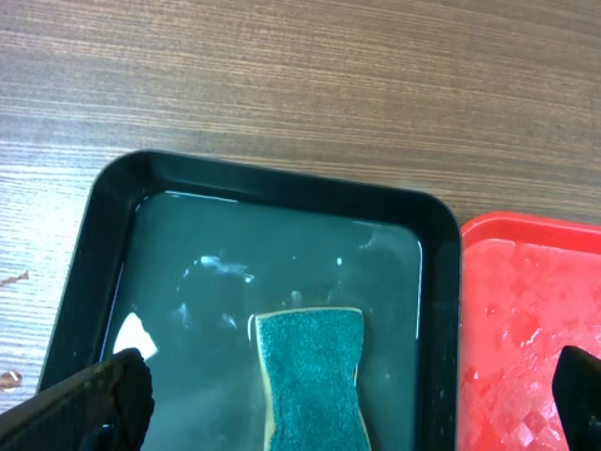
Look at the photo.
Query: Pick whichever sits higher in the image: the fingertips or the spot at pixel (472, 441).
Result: In the image, the fingertips appear higher than the spot at pixel (472, 441).
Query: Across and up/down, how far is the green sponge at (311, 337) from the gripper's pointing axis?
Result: Aligning the claw with the green sponge at (311, 337) in the gripper's frame takes 2.0 cm left and 6.6 cm down.
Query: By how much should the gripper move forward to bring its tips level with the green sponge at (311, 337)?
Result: 8.6 cm or so.
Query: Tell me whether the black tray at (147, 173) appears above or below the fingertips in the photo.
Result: The black tray at (147, 173) appears above the fingertips in the photo.
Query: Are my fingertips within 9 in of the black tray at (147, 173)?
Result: yes
